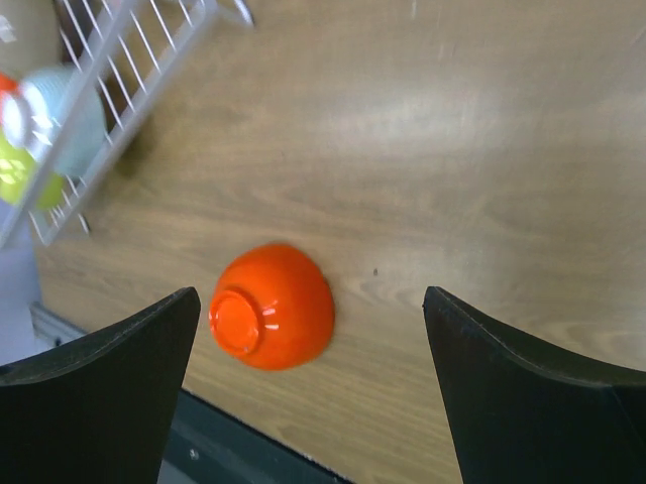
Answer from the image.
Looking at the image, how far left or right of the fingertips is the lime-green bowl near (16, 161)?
32.7 cm left.
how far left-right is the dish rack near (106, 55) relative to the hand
13.9 cm left.
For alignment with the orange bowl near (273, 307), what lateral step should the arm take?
3.2 cm left.
